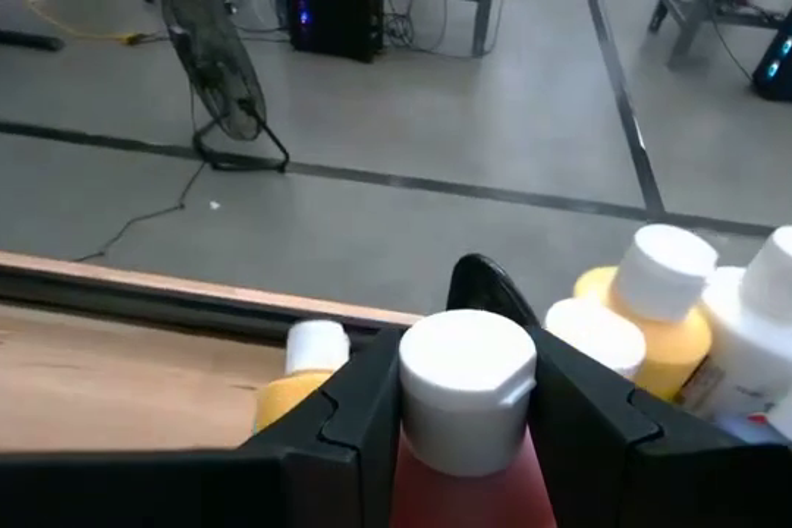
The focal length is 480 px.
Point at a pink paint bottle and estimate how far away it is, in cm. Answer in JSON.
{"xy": [468, 484], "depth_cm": 9.1}
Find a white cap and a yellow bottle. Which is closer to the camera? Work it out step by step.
White cap: pixel (583, 323), depth ≈ 16.2 cm
Yellow bottle: pixel (319, 342), depth ≈ 20.6 cm
Compare the depths: 16.2 < 20.6
Closer: white cap
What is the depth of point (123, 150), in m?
1.873
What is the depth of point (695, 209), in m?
1.853
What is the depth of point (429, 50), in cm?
270.5
